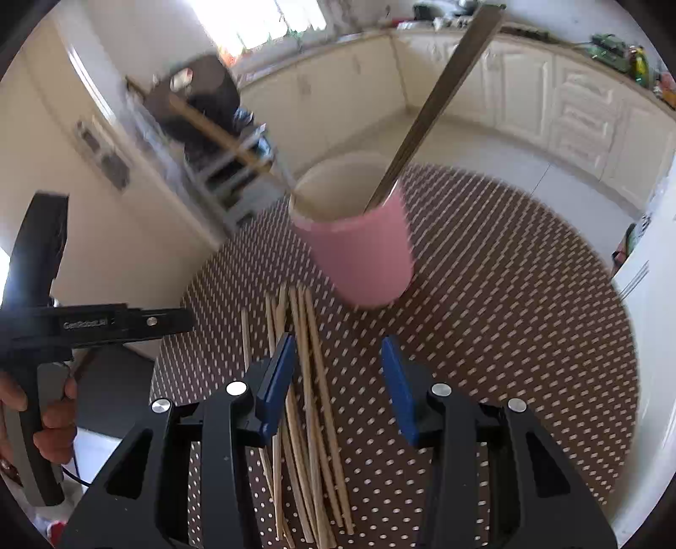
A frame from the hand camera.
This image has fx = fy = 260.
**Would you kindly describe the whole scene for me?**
A gripper with blue-tipped fingers is held over a round table with a dark, white-dotted covering, where several thin wooden sticks lie near a pink cup holding longer sticks. A person's hand is holding a black device at the left. Pale kitchen cabinets and a bright window are in the background.

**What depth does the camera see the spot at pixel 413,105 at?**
About 68.3 inches.

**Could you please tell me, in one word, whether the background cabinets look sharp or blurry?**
Blurry

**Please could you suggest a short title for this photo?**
Gripper Above Sticks and Pink Cup

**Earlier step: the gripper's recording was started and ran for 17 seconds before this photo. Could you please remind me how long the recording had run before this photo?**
The recording had run for 17 seconds.

